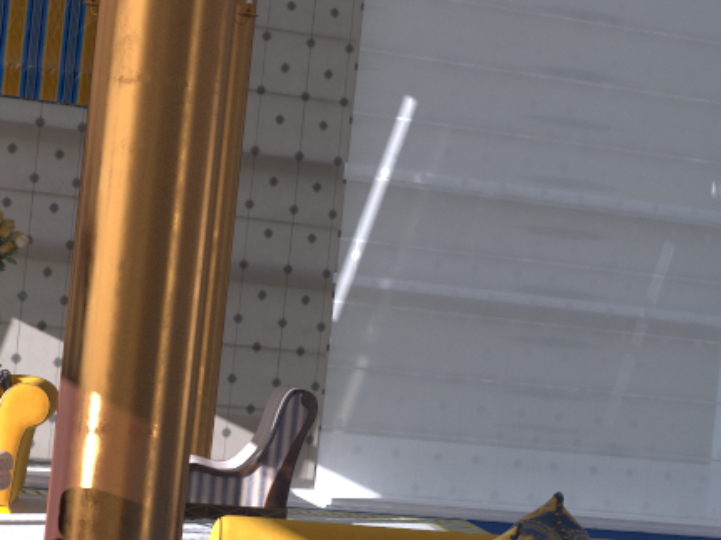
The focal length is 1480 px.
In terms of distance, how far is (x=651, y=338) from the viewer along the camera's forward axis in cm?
1219

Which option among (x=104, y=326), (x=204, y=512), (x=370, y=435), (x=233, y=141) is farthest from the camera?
(x=370, y=435)

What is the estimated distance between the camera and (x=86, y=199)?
18.0 feet

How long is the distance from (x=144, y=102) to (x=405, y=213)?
655 centimetres

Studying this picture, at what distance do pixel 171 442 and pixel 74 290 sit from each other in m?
0.66

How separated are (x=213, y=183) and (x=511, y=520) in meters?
6.67

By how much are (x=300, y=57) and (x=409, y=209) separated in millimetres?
1474

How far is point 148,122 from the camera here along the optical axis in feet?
17.8

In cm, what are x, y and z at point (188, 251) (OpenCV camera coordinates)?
(-62, -6, 548)

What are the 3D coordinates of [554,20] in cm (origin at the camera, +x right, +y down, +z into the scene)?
(158, -203, 1214)

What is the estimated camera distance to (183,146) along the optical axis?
5453 mm

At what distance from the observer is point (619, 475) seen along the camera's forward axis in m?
12.1

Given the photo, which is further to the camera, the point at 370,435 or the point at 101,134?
the point at 370,435

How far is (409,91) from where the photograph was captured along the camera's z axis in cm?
1192

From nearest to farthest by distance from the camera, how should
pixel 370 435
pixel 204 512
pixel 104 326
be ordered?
pixel 104 326 < pixel 204 512 < pixel 370 435

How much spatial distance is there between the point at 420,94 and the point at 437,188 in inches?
29.7

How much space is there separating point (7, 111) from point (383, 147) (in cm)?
287

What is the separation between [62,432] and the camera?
17.9ft

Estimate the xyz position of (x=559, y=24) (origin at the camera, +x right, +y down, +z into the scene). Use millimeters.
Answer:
(1627, -2003, 12151)

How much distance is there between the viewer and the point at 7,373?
1002 centimetres

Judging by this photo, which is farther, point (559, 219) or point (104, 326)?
point (559, 219)

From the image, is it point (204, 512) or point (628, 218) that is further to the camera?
point (628, 218)

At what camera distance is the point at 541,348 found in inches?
473
